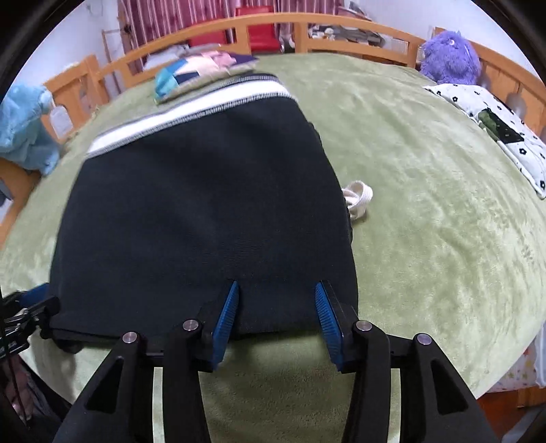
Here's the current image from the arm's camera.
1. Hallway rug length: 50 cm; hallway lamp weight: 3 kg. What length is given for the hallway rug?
The hallway rug's length is given as 50 cm.
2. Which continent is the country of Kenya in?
Kenya is in Africa.
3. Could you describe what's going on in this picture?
A dark folded garment with a white stripe lies on a pale green cover, with black gripper fingers that have blue edges reaching in from the bottom. A curved wooden frame runs along the back, and more cloth items, including a purple bundle, sit around the edges.
4. Give me the range from the camera to the pants near (x=205, y=204). I need it in inches.
Maybe 5.7in.
5. need distance the white drawstring near (x=358, y=201) to the point at (x=197, y=186)
I need it in inches.
I get 5.1in.
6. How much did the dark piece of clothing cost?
The photo can't tell
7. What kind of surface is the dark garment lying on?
A pale green bed cover
